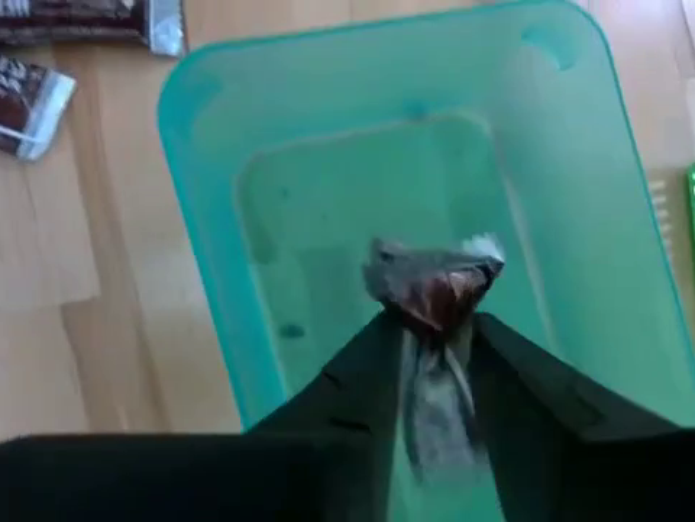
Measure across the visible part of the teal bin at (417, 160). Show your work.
Actual size ≈ 12.5 cm
Edges: (200, 272), (651, 206)
Size in the image = √((651 - 200)² + (272 - 206)²) = 456 px
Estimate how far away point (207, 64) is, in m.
0.113
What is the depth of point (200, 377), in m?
0.166
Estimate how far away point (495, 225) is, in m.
0.195
